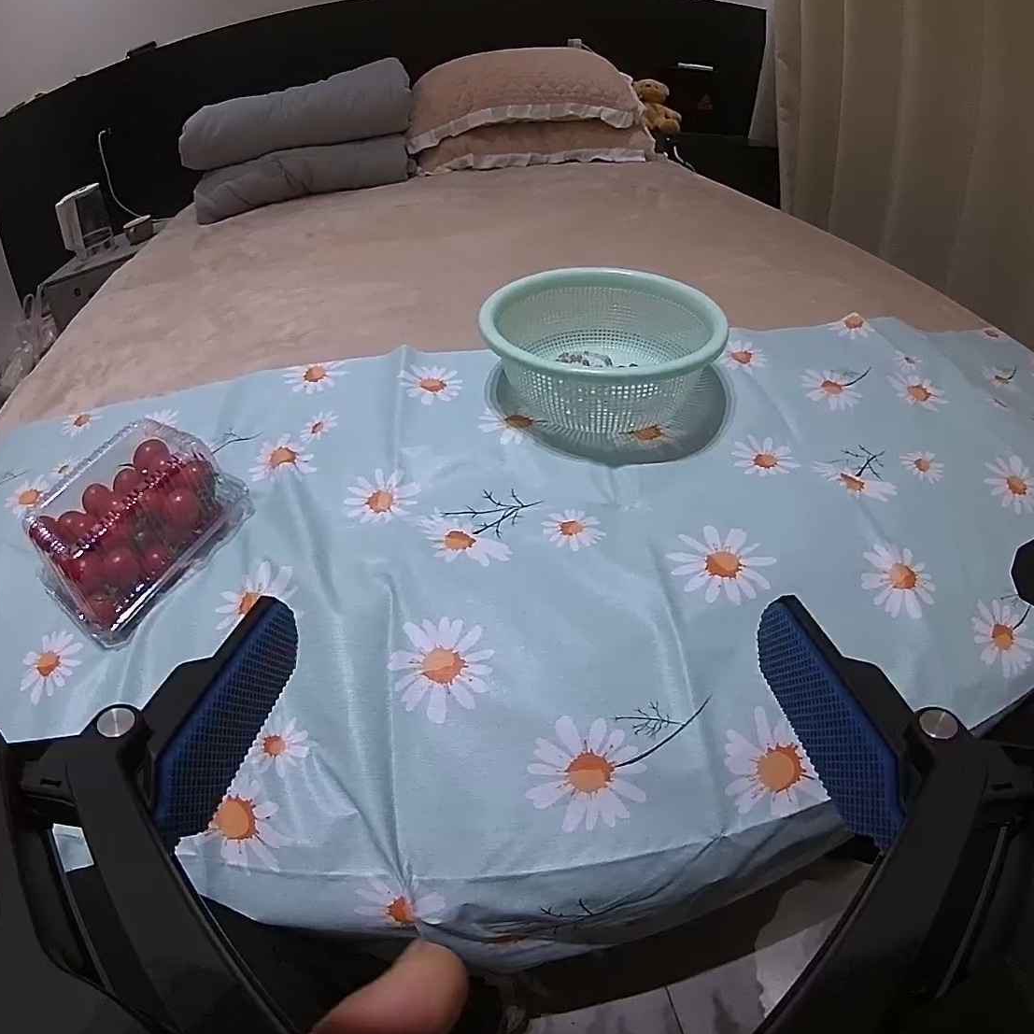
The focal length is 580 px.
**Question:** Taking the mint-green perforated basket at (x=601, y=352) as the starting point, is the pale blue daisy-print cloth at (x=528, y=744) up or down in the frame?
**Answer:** Down

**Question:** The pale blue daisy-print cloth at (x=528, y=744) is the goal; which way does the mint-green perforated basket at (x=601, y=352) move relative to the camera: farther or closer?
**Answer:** Closer

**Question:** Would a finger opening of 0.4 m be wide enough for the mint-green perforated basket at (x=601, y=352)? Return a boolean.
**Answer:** True

